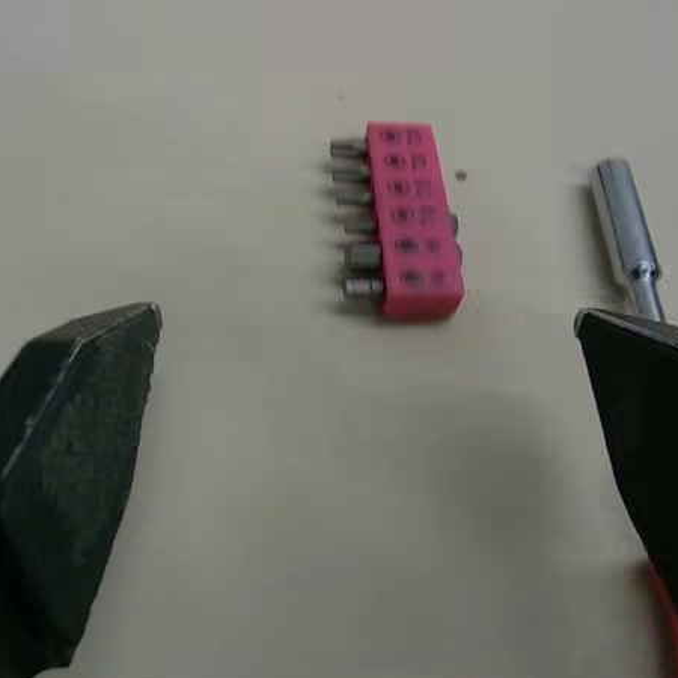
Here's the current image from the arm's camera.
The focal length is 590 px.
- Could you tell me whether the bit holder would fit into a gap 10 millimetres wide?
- no
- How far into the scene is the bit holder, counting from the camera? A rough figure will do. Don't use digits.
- one hundred fifteen millimetres
